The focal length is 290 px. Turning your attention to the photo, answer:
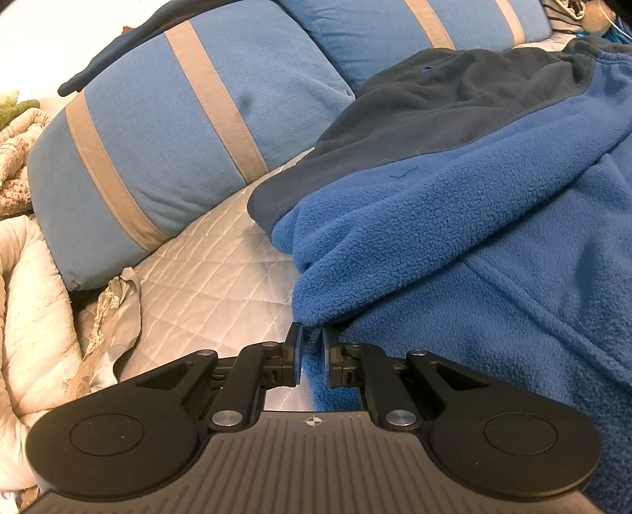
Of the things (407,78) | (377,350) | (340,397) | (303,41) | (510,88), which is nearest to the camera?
(377,350)

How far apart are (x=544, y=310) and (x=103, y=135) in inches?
20.11

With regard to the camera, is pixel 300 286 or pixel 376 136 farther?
pixel 376 136

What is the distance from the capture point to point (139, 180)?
0.36 m

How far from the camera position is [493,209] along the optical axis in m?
0.12

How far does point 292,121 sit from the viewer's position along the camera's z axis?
38.5 centimetres

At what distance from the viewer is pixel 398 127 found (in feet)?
0.82

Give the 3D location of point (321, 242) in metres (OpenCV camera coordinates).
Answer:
(0.004, -0.011, 0.145)

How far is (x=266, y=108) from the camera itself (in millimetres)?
369

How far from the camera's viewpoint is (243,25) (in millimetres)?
335

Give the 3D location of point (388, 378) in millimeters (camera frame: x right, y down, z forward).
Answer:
(21, 31, 77)

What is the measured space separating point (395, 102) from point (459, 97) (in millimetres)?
76

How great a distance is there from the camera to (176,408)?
6.0 cm

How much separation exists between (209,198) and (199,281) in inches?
6.24

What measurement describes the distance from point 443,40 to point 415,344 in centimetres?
49.5

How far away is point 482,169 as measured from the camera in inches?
4.72

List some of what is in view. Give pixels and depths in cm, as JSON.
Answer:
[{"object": "quilted cover", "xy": [221, 276], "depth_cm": 29.4}, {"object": "blue fleece", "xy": [454, 245], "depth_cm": 12.2}]

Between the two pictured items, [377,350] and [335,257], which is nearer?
[377,350]
